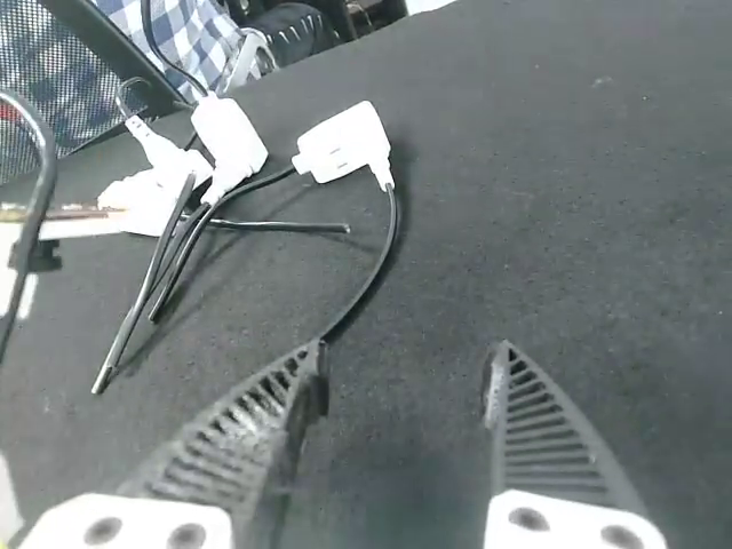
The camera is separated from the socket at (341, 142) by 28.5 cm.
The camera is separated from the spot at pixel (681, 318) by 19.0 cm.
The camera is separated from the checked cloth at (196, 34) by 67.7 cm.
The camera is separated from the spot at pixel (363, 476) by 19.9 cm.
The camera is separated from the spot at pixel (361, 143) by 28.3 cm.
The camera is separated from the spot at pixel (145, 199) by 32.5 cm.
